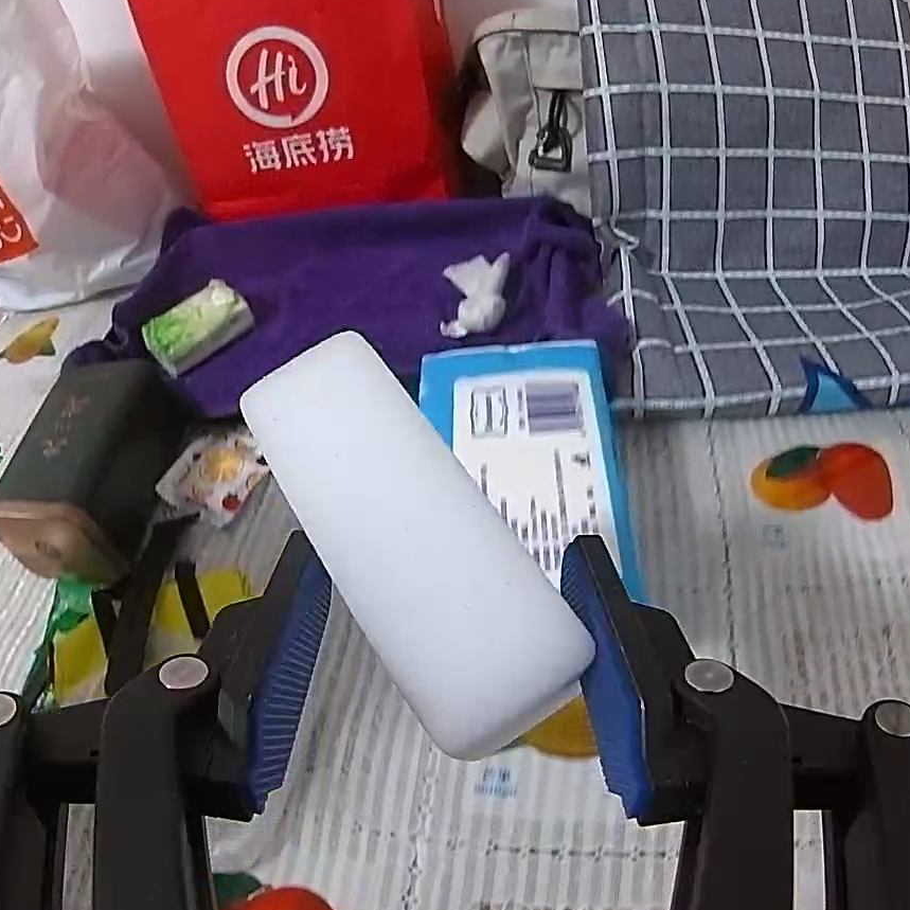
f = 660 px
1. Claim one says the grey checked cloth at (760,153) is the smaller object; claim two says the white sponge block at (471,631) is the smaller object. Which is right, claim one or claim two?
Claim two.
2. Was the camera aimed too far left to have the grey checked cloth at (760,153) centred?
Yes.
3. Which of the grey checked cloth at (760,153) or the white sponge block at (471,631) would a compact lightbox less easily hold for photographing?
The grey checked cloth.
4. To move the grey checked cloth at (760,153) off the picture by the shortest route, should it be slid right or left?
Right.
